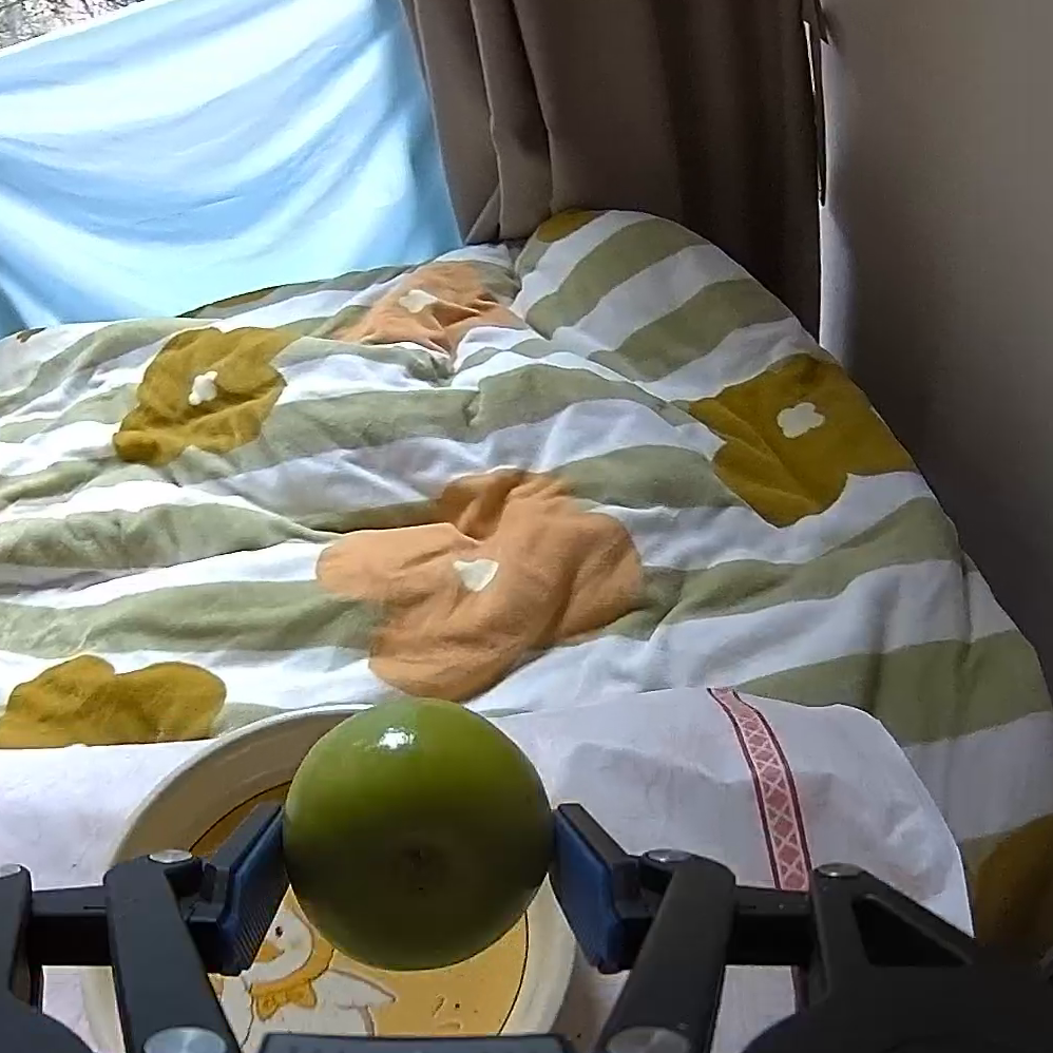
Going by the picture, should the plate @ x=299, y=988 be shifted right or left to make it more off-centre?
Left
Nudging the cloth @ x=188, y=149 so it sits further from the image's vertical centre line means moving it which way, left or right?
Left
